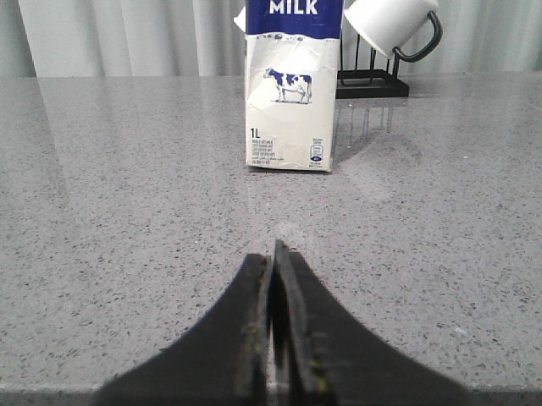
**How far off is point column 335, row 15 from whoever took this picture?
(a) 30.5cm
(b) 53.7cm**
(a) 30.5cm

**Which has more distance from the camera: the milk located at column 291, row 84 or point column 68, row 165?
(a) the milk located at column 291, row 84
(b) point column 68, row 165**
(b) point column 68, row 165

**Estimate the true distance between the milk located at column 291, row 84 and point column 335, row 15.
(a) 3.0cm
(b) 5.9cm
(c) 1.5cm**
(b) 5.9cm

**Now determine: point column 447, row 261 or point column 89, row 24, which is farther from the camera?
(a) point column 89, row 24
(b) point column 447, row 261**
(a) point column 89, row 24

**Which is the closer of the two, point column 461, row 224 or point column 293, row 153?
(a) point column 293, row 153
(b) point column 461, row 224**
(b) point column 461, row 224

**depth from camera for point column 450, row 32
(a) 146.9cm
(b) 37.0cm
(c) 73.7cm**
(c) 73.7cm

